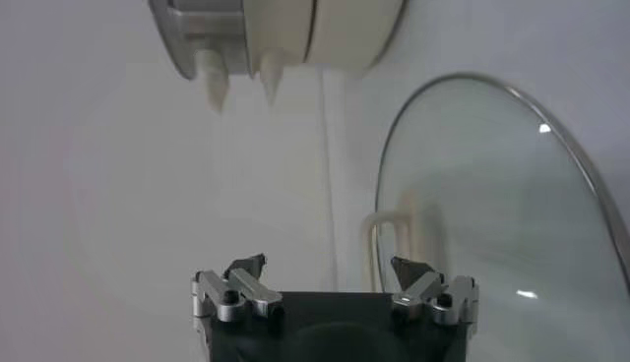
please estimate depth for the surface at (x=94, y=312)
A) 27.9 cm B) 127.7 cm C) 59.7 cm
C
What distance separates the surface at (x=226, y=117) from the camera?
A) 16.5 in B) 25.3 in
B
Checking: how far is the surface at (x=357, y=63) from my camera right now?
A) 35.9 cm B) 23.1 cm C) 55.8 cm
A
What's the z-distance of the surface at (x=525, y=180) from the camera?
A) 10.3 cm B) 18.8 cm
B
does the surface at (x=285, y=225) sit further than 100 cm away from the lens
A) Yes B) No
B
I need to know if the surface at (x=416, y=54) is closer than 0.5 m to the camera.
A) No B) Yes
B
